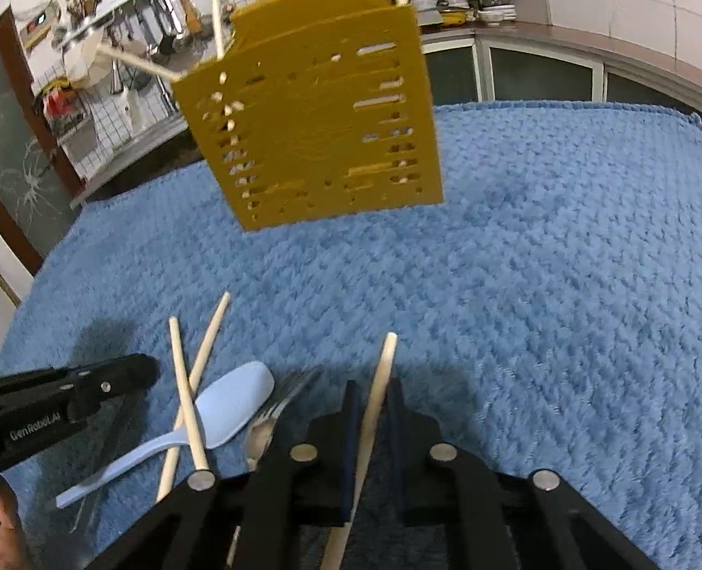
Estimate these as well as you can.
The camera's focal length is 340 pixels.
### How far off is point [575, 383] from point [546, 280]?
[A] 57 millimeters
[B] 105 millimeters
[A]

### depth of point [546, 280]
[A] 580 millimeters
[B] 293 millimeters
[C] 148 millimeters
[C]

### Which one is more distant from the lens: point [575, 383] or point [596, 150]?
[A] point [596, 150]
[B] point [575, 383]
[A]

